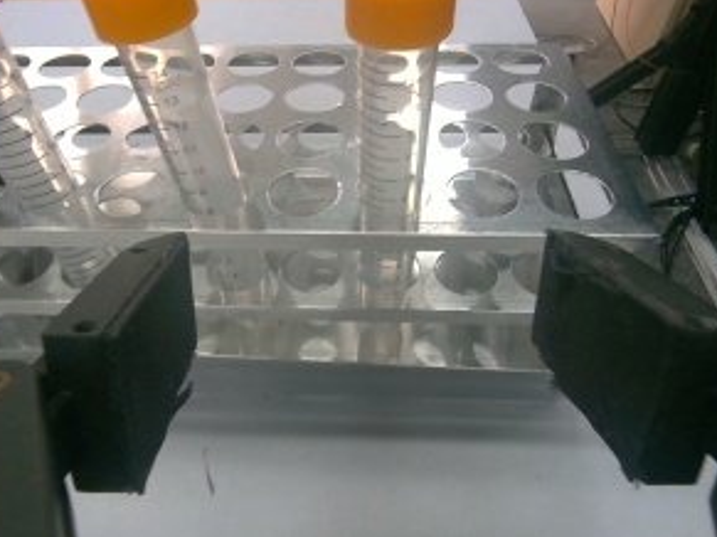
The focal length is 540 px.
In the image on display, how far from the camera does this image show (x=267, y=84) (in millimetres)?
178

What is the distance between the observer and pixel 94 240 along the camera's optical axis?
0.136 m

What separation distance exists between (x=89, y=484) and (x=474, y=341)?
13.6 cm

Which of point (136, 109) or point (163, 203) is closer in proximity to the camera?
point (163, 203)

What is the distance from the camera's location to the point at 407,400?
18.4cm

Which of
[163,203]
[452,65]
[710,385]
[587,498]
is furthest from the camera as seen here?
[452,65]

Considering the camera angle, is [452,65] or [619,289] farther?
[452,65]

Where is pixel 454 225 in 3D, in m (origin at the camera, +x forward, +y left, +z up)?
(0.135, -0.024, 0.011)

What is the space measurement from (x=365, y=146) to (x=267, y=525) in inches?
4.42

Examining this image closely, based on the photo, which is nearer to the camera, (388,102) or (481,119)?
(388,102)

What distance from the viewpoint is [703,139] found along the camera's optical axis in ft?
4.090

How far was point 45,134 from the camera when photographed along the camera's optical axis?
13.1cm

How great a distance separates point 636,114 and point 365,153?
1634 millimetres

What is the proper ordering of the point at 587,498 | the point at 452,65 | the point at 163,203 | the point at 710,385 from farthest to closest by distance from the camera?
the point at 452,65
the point at 587,498
the point at 163,203
the point at 710,385

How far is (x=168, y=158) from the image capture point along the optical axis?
0.127 metres

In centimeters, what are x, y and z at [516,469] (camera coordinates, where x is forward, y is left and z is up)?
(16.8, -4.9, -6.2)

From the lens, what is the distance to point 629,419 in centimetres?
8.1

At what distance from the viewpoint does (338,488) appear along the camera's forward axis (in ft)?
0.535

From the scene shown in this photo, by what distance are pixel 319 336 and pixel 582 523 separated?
9.7cm

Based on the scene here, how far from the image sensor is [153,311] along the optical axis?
0.264 feet

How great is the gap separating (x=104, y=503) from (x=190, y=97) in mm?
124

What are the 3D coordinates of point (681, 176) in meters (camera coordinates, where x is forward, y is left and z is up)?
(1.386, -0.806, 0.231)

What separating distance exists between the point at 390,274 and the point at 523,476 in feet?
0.255
